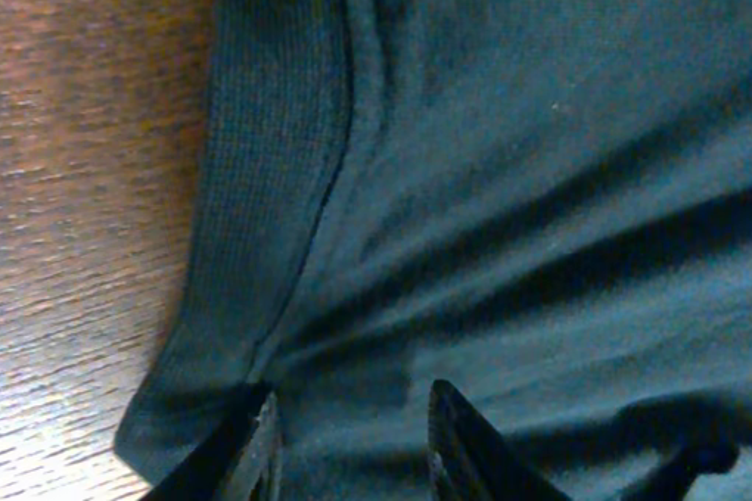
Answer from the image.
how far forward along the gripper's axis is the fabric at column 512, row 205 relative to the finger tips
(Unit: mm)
22 mm
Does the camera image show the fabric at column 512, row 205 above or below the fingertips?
above
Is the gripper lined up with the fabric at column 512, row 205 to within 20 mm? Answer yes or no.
no
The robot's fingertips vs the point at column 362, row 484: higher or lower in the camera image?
higher
